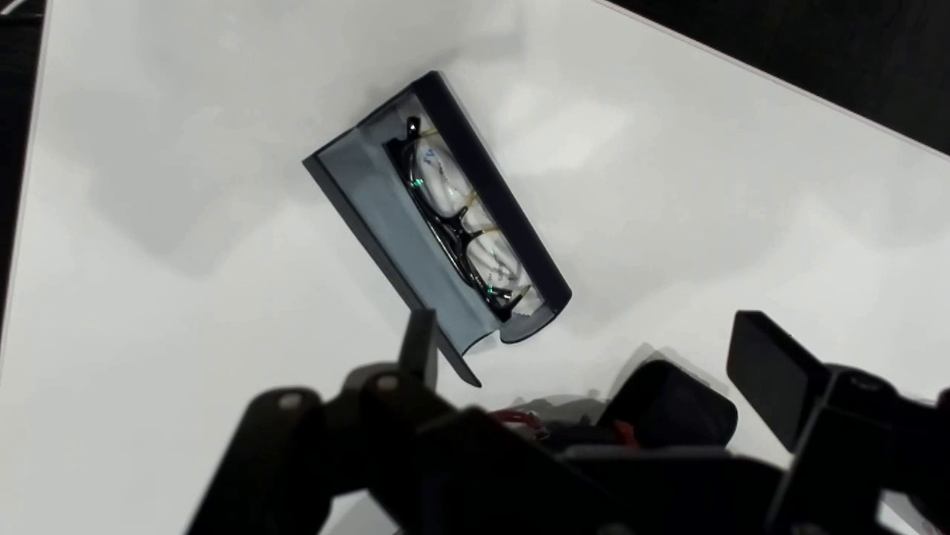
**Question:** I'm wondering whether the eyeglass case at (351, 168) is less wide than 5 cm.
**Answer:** No

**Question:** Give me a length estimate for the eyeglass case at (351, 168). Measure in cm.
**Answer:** Somewhere around 16.7 cm.

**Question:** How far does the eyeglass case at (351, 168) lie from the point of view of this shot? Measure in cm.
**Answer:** Close to 33.1 cm.

